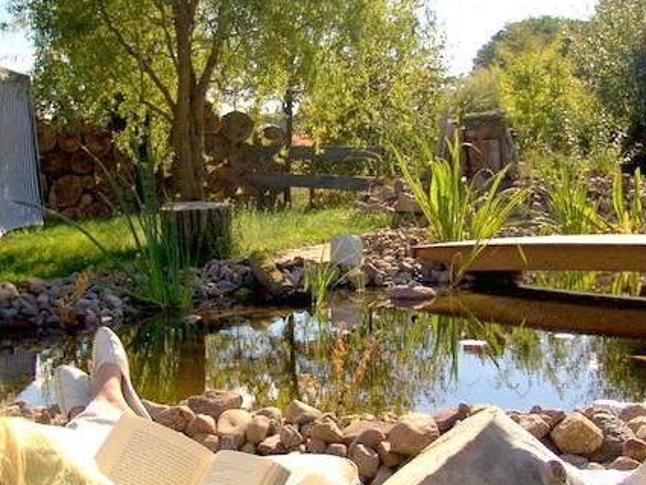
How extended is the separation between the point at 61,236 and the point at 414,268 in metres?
3.98

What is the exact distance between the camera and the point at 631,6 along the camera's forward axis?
1479cm

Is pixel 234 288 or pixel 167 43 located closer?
pixel 234 288

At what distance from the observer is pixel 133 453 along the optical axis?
166cm

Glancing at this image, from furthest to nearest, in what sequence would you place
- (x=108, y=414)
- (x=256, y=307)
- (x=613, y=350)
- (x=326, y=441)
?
(x=256, y=307)
(x=613, y=350)
(x=326, y=441)
(x=108, y=414)

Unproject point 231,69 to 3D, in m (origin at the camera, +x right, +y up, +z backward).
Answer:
(-0.86, 1.63, -10.58)

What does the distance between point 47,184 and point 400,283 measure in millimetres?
7797

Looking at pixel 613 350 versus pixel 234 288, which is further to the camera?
pixel 234 288

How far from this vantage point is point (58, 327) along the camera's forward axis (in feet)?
20.9

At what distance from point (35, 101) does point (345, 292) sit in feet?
19.0

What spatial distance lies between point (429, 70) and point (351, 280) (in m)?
8.44

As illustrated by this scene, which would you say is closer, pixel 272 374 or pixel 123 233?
pixel 272 374

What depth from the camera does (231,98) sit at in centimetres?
1204

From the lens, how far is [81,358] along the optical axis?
5.54 m

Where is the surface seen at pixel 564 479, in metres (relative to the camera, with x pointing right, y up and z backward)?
(0.34, -0.33, -1.60)

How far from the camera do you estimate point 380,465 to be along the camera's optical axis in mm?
3347

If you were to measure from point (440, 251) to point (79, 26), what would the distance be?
4.53m

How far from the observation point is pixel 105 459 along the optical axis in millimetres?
1654

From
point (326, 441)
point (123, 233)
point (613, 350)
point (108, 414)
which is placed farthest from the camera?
point (123, 233)

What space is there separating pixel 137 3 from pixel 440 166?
3963 millimetres

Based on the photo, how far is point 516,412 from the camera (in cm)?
375

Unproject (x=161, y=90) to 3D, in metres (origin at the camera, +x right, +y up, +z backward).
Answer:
(-1.53, 1.44, -10.63)

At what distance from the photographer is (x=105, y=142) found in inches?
554
